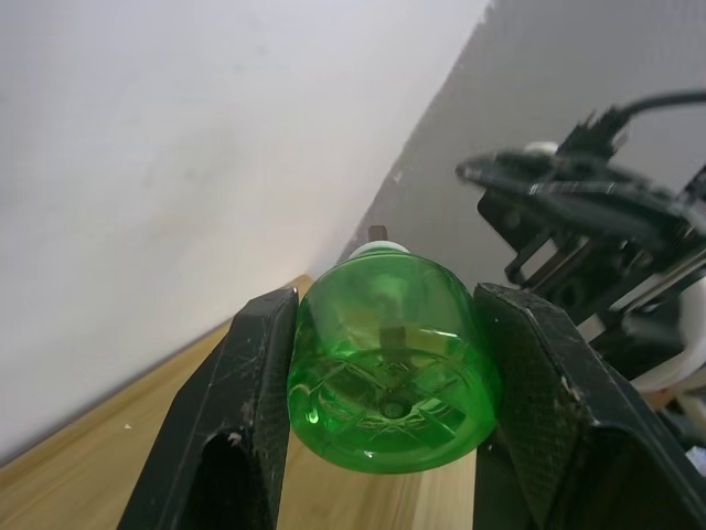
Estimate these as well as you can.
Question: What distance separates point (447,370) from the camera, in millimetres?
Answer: 79 mm

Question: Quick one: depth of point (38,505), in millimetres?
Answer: 244 mm

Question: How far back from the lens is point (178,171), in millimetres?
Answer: 267 mm

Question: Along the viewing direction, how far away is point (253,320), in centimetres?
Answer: 8.1 cm

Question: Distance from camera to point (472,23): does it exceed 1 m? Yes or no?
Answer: No

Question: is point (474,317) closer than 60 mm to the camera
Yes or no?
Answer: No

